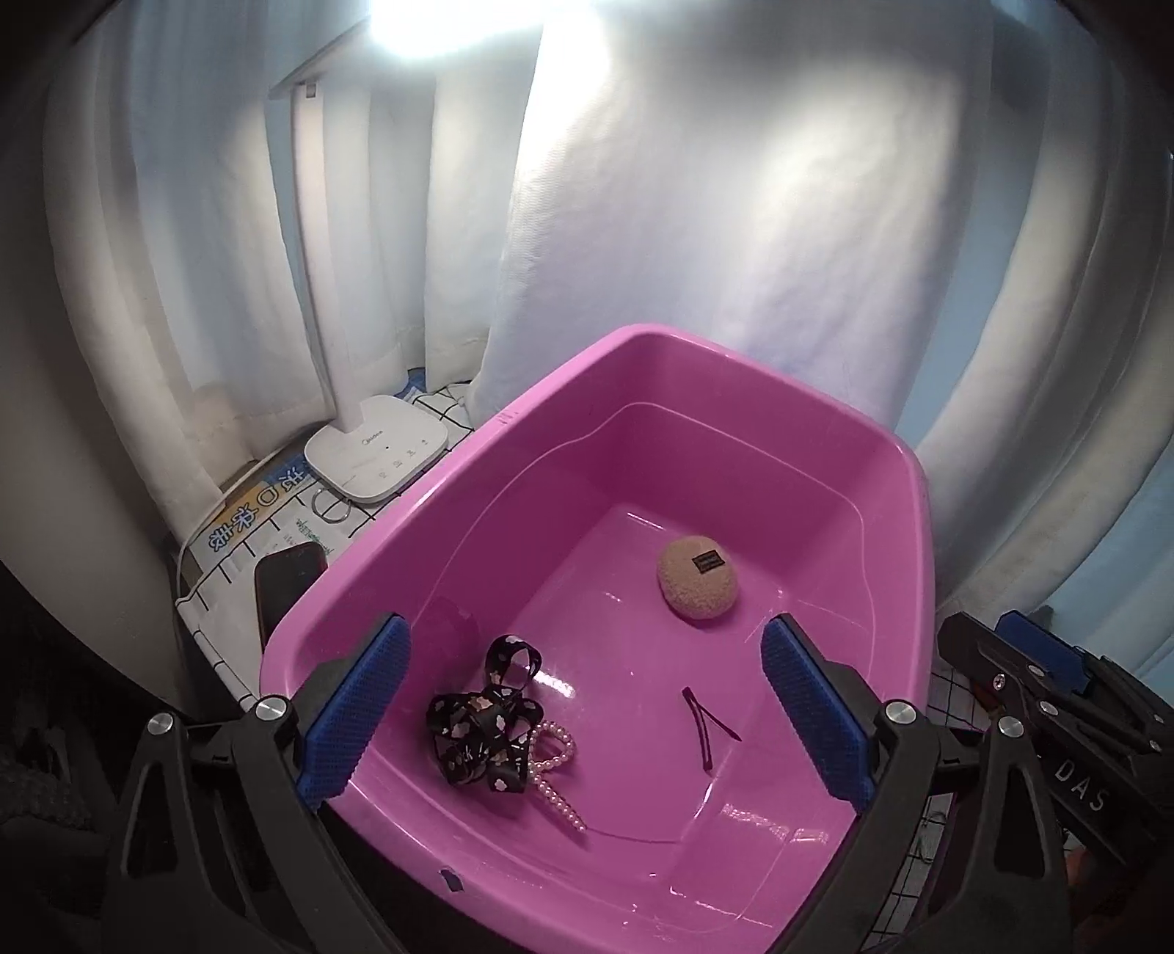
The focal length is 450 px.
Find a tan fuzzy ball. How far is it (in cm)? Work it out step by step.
Pixel: (698, 580)
Endpoints: (675, 540), (719, 619)
Size in pixels = √((719 − 675)² + (619 − 540)²) = 90 px
Physical size ≈ 7.5 cm
Depth = focal length × physical size / size in pixels = 450 × 7.5 / 90 = 37.5 cm
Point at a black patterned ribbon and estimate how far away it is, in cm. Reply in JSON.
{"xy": [481, 723], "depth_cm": 23.7}
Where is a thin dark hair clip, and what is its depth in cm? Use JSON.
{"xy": [699, 720], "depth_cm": 30.5}
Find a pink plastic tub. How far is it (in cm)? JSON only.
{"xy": [514, 434], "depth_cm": 23.5}
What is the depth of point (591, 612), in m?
0.36
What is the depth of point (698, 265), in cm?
33.4
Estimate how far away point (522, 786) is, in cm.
23.7
